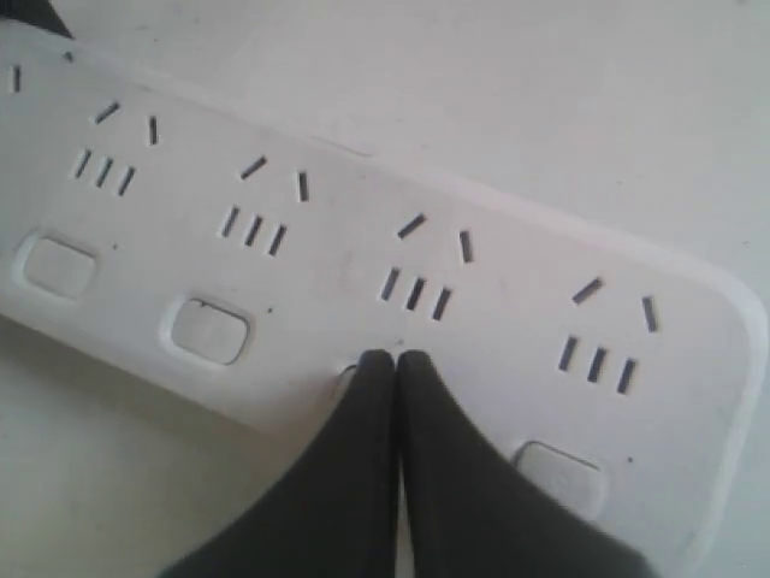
* **delta to the power strip at (x=223, y=258) (gripper frame) (millimeters; use signs: + is right and up and forward):** [-32, 31, 12]
